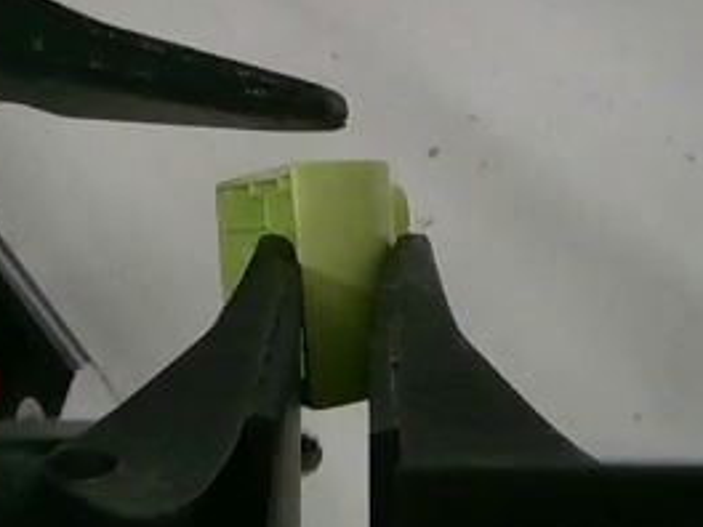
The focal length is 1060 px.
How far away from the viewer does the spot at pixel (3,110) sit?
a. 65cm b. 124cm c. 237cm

a

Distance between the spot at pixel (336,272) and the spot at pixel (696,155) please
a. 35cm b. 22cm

b

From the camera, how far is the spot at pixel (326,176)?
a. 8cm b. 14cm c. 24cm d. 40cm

b

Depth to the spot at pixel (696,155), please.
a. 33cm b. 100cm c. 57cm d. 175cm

a

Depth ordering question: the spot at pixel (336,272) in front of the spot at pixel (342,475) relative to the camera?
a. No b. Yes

a

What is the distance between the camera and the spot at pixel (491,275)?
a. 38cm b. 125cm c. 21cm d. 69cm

a

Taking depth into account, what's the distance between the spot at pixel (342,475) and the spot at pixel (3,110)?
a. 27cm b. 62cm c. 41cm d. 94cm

b

